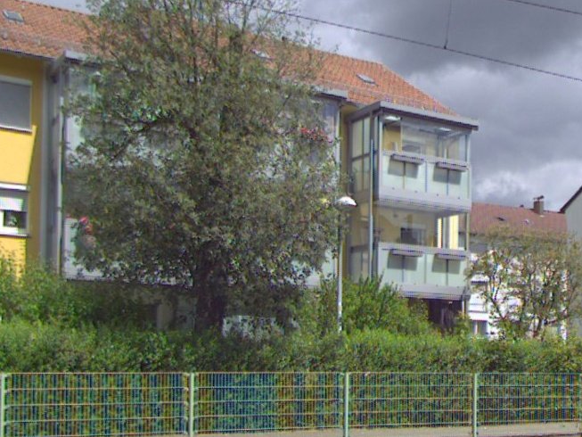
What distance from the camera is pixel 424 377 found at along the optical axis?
54.8 feet

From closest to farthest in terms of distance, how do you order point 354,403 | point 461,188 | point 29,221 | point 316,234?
point 354,403
point 316,234
point 29,221
point 461,188

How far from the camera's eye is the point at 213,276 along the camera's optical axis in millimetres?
15201

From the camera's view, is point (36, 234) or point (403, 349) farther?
point (36, 234)

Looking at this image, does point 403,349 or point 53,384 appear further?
point 403,349

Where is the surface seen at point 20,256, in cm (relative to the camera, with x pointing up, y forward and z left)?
(-88, 2086, 613)

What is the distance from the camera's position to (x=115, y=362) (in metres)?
14.5

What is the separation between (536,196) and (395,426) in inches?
2399

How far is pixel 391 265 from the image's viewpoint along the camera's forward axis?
81.8 ft

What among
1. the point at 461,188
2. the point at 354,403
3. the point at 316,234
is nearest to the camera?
the point at 354,403

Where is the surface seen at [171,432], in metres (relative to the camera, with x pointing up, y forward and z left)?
(-3.22, 13.64, 1.85)

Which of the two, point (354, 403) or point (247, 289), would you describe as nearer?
point (354, 403)

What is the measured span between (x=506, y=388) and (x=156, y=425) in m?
6.06

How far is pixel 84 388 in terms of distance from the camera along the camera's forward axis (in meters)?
14.2

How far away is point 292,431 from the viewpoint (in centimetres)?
1413

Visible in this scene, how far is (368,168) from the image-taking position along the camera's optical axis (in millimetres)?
25151

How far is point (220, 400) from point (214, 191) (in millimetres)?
3500

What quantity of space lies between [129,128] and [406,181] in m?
11.4

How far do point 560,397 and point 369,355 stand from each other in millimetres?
4779

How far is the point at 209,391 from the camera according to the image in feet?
49.5

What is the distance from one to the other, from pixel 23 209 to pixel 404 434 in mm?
13233

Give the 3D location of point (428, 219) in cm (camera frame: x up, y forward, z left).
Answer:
(-3, 2792, -440)

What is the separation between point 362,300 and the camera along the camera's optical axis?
64.9ft
